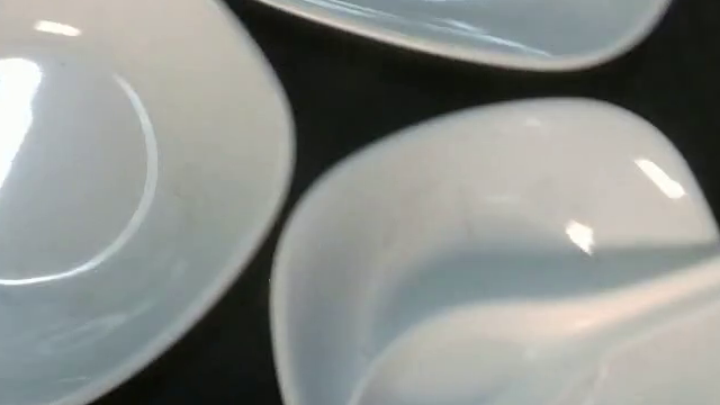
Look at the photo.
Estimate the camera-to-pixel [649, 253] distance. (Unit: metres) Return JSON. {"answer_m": 0.288}
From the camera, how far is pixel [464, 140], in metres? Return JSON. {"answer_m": 0.288}
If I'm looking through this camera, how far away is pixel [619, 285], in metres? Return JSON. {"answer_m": 0.284}
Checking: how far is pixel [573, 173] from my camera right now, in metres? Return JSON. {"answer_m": 0.287}
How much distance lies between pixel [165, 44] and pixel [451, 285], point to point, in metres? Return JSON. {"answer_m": 0.103}
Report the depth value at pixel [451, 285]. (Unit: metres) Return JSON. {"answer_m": 0.287}
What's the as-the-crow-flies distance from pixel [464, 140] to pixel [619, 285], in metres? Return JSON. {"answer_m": 0.059}
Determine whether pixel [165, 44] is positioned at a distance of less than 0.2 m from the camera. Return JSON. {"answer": false}
